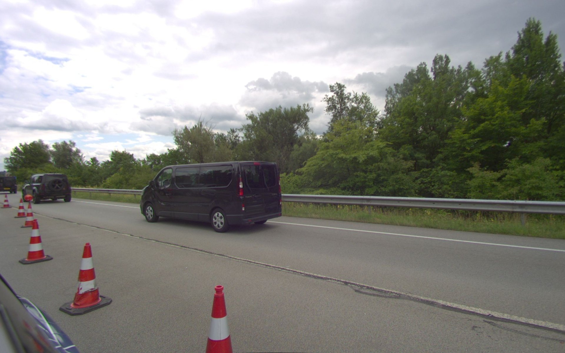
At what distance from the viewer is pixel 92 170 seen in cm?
5404

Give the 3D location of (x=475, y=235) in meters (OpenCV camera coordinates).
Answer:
(4.73, 1.40, 7.05)

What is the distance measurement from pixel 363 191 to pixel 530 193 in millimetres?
6481

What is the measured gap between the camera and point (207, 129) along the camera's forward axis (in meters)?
46.1

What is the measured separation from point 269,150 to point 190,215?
180 feet

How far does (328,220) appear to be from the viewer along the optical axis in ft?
32.5

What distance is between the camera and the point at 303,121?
250 feet

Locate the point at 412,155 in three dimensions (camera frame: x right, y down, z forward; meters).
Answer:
(7.06, -1.04, 15.46)

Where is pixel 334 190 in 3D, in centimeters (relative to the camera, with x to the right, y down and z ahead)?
(280, 73, 1463)

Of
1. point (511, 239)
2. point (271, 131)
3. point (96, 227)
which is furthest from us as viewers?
point (271, 131)

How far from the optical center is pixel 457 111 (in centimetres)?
1537

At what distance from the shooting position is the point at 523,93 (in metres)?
12.3

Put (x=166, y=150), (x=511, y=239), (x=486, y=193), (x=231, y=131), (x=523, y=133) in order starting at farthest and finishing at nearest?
(x=231, y=131) > (x=166, y=150) > (x=486, y=193) > (x=523, y=133) > (x=511, y=239)

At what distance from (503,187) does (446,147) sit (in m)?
6.35

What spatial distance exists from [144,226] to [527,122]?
16.9m

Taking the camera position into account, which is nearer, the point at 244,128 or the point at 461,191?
the point at 461,191

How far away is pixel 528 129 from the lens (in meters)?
12.7

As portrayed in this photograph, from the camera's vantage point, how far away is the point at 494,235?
22.7ft

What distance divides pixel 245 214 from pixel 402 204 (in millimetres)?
5027

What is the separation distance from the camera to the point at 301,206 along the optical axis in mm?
8337

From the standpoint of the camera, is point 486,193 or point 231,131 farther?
point 231,131

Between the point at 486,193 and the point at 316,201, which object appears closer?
the point at 316,201

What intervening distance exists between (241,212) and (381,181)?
36.4 ft
